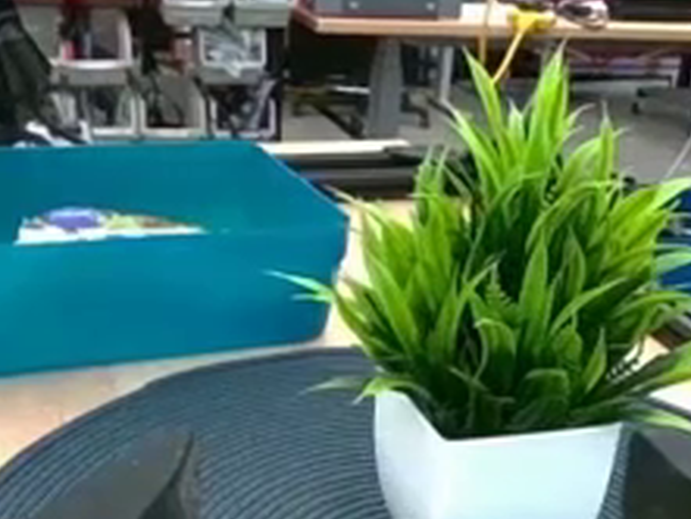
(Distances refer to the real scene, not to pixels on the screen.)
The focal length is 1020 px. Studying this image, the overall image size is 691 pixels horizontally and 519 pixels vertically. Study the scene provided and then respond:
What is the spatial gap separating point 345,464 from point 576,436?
0.421 ft

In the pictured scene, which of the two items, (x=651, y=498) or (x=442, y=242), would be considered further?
(x=442, y=242)

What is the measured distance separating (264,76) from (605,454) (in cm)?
211.1

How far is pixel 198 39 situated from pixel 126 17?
6.43 inches

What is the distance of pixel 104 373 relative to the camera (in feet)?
1.63

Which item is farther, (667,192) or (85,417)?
(85,417)

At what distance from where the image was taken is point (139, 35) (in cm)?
229.6

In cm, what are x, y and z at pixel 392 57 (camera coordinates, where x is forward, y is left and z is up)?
(251.3, -11.2, 49.3)

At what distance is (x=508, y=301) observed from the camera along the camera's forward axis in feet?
1.02

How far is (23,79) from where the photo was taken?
69.6 centimetres

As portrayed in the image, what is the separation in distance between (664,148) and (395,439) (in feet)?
11.45

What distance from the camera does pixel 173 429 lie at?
448mm

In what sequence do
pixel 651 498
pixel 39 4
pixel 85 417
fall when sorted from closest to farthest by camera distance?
pixel 651 498 < pixel 85 417 < pixel 39 4

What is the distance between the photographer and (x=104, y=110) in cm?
228.7

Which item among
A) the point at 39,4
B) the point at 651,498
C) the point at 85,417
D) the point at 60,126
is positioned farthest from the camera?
the point at 39,4

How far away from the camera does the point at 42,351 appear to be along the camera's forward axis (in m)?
0.49

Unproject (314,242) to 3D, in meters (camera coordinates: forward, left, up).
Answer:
(0.518, 0.017, 0.008)

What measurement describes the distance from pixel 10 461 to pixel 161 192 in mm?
268

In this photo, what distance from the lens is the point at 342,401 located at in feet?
1.57

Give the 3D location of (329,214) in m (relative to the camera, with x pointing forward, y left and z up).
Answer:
(0.554, 0.009, 0.024)

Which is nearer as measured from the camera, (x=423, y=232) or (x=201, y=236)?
(x=423, y=232)

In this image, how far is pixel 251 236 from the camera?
0.50 metres

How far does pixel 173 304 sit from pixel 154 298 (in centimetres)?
1.0
